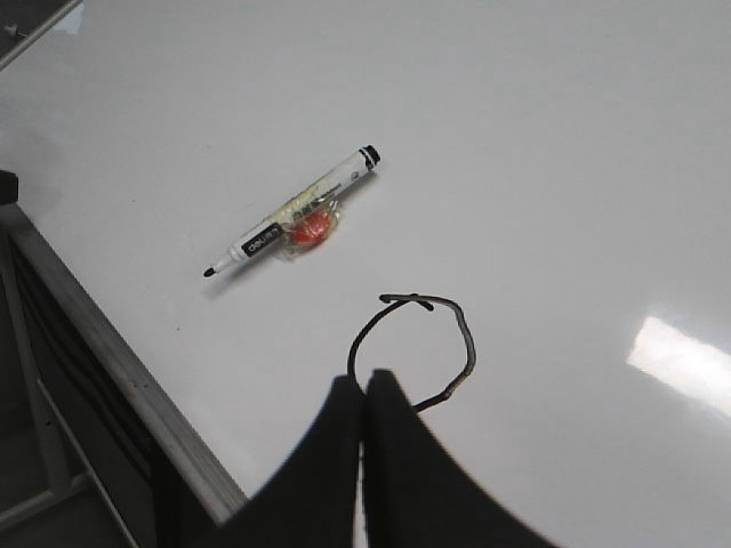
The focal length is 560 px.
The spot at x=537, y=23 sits 0.41 m from the camera.
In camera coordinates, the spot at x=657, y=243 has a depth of 0.30 m.
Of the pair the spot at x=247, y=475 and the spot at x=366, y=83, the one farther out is the spot at x=366, y=83.
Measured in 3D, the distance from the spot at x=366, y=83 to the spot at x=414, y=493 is 0.40 m.
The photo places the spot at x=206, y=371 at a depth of 0.35 m.
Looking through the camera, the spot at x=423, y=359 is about 0.31 m away.
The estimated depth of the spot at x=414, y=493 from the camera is 0.07 m.
